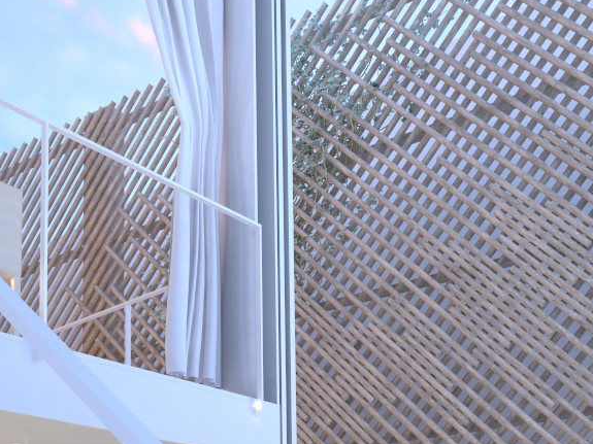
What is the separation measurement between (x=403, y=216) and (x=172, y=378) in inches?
100

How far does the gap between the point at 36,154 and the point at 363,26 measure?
2.68 metres

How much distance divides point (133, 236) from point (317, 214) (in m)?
1.43

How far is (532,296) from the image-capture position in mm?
3940

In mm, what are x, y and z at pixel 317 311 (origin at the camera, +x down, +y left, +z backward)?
(473, -107, -4835)

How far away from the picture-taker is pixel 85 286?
595cm

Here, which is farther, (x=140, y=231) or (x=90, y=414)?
(x=140, y=231)

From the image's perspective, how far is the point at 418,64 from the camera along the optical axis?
4.82 m

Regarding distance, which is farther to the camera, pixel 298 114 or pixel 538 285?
pixel 298 114

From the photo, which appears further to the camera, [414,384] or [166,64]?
[414,384]

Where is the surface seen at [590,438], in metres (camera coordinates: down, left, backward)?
(1.17, -1.69, -4.71)

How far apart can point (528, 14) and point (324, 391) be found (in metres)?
2.04

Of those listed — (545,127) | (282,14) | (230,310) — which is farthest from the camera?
(545,127)

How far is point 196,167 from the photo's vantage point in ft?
8.71

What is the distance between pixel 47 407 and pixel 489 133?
303 centimetres

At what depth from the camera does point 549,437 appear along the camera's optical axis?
3.63m

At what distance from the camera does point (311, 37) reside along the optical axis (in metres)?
5.32

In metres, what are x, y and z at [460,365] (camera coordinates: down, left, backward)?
(0.64, -0.77, -4.03)

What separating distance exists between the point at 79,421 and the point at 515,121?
9.82 feet

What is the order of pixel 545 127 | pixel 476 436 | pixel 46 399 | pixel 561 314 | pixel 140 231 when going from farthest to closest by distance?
pixel 140 231 > pixel 561 314 > pixel 545 127 > pixel 476 436 > pixel 46 399

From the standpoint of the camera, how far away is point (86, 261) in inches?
236

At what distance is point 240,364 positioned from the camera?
8.04 feet

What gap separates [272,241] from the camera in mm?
2633
